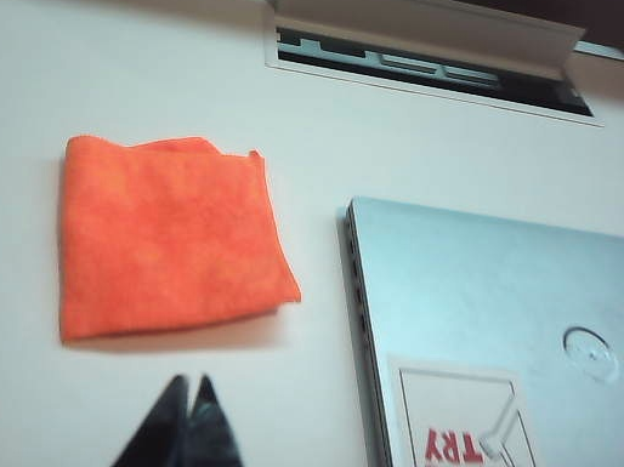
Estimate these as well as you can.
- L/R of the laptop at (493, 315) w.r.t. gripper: right
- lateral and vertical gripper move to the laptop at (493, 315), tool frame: right 18.3 cm, down 19.7 cm
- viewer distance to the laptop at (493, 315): 39.3 cm
